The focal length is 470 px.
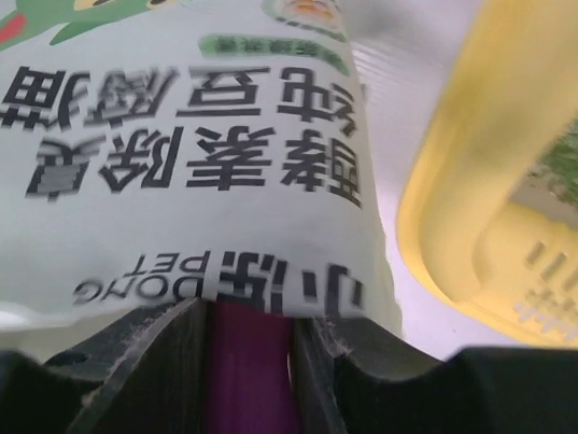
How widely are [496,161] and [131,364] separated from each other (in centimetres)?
17.7

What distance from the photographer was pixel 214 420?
95 millimetres

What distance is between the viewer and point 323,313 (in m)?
0.103

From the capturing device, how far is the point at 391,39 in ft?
0.928

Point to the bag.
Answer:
[96,148]

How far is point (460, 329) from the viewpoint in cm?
40.8

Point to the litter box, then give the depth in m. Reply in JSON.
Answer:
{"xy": [494, 169], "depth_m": 0.200}

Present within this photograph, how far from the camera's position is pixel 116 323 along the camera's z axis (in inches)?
3.51

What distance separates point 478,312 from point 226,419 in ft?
0.721

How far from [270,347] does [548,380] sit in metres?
0.076

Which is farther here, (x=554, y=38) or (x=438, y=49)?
(x=438, y=49)

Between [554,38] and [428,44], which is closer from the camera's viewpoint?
[554,38]

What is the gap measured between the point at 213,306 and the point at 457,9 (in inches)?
9.33

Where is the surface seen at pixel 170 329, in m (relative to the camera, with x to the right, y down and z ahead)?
(-0.022, 0.021, 0.085)

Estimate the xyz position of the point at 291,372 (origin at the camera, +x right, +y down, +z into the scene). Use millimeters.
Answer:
(0, 36, 108)

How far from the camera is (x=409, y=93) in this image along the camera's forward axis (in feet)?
0.981

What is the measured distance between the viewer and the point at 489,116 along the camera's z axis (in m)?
0.195

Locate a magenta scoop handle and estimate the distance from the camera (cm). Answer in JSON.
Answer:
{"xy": [248, 386], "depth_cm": 9.8}

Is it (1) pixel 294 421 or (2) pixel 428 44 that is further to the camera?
(2) pixel 428 44

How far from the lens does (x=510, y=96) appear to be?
0.182 metres
